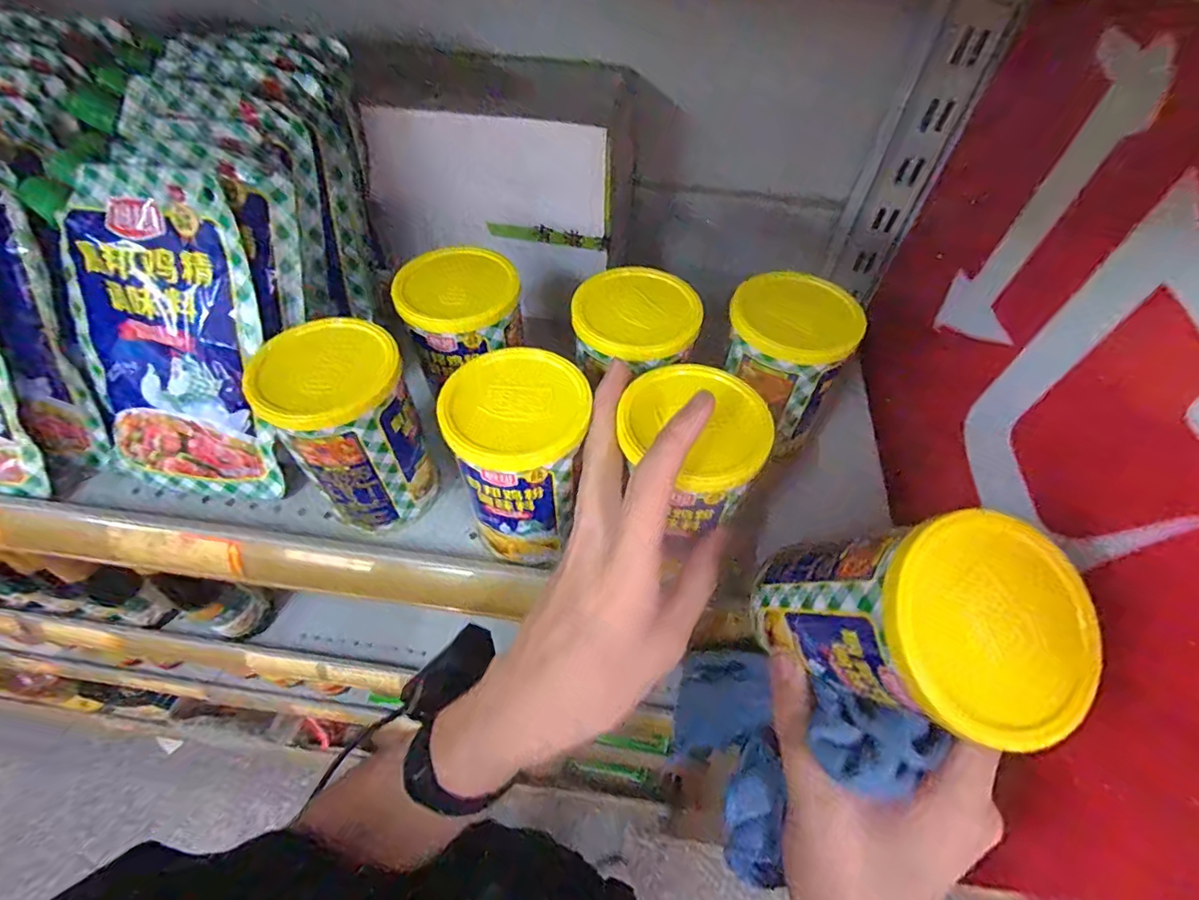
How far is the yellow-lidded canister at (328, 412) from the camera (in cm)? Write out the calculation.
Edges: (308, 321), (378, 531)
True size ≈ 13.0 cm
Size in the image = √((378 − 308)² + (531 − 321)²) = 221 px
Focal length ≈ 540 px
Depth = focal length × true size / size in the image = 540 × 13.0 / 221 = 31.8 cm
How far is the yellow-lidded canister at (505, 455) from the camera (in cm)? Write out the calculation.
Edges: (516, 346), (516, 562)
True size ≈ 12.1 cm
Size in the image = 562 − 346 = 216 px
Depth = focal length × true size / size in the image = 540 × 12.1 / 216 = 30.2 cm
